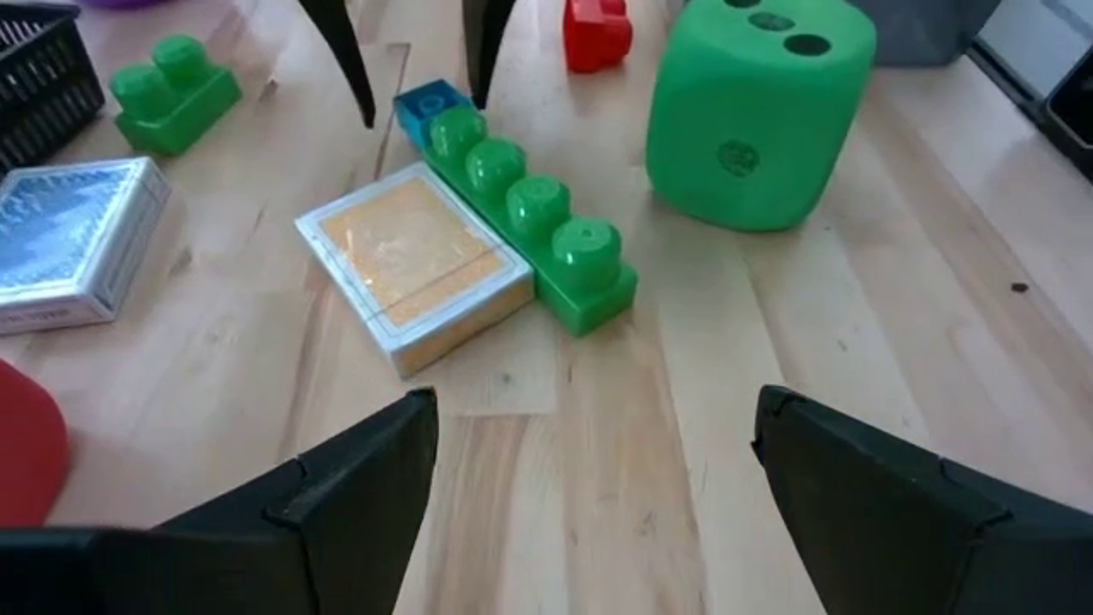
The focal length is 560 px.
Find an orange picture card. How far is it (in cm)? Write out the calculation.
Location: (431, 275)
Edges: (352, 303), (475, 217)
Apparent size = √((475 - 352)² + (303 - 217)²) = 150 px
True size ≈ 6.3 cm
Distance = focal length × true size / apparent size = 560 × 6.3 / 150 = 23.5 cm
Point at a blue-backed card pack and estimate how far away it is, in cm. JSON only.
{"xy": [81, 210], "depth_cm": 25.0}
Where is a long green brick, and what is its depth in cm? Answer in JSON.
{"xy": [571, 245], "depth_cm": 20.5}
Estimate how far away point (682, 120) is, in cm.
22.8
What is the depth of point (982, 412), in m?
0.20
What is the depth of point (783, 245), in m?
0.26
